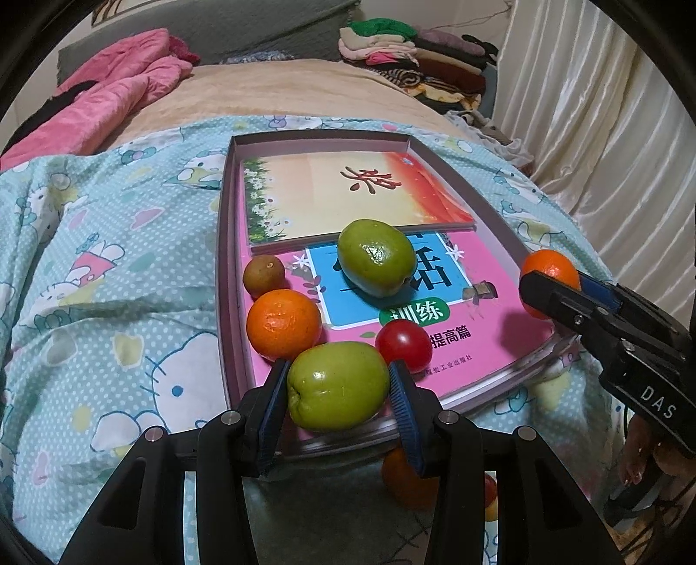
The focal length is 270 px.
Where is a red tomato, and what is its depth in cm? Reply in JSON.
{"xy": [404, 340], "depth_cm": 12.5}
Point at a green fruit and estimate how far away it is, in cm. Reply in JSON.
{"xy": [339, 381], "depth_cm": 9.4}
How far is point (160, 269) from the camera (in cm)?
14.1
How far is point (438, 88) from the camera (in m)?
1.14
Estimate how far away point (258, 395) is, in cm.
9.0
